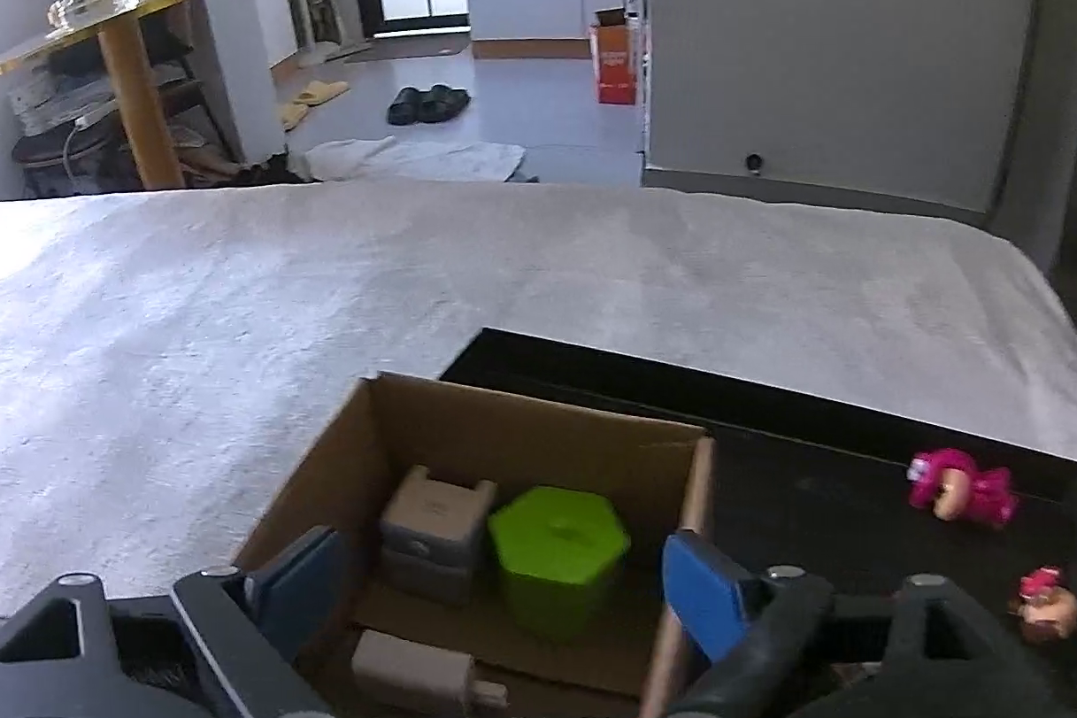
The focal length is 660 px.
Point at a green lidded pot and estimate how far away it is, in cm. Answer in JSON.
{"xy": [559, 572], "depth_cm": 24.1}
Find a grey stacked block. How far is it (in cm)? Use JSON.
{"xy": [435, 532], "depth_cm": 26.5}
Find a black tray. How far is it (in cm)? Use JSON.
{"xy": [838, 470], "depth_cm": 33.4}
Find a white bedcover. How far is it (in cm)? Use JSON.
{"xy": [219, 311], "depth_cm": 50.9}
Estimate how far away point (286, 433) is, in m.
0.39
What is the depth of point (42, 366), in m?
0.48
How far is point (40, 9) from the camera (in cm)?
120.0
